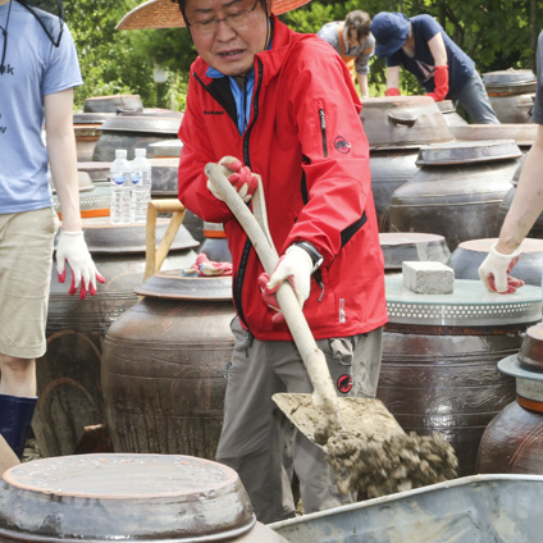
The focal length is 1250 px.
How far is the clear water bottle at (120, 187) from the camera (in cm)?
649.2
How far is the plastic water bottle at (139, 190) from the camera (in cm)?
662.5
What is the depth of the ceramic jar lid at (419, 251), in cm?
575.0
